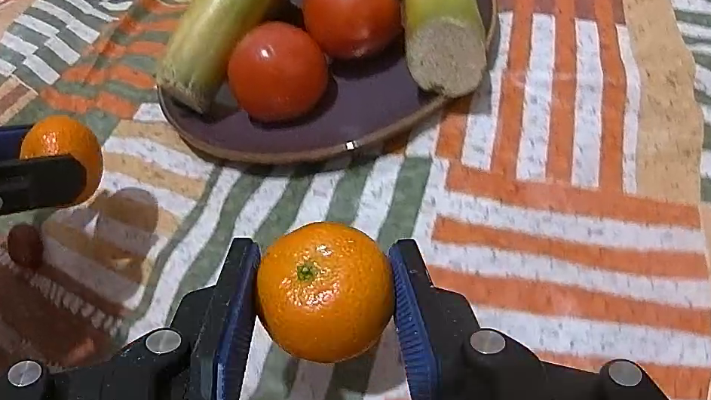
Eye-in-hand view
Operator: Someone wants to drag the smaller tomato near 277,65 to the striped patchwork cloth near 641,188. Do they drag it right or left in the picture?
Robot: Right.
Operator: In the image, to move the plate near 372,100 to the striped patchwork cloth near 641,188, is the direction down or up?
Robot: Down.
Operator: From what you can see, is the smaller tomato near 277,65 narrow enough to fit between fingers opened to 10 cm? Yes or no?
Robot: Yes.
Operator: To reach the striped patchwork cloth near 641,188, does the plate near 372,100 need to go left or right, judging by the image?
Robot: Right.
Operator: Does the striped patchwork cloth near 641,188 need to move down or up in the image so that it reaches the smaller tomato near 277,65?
Robot: Up.
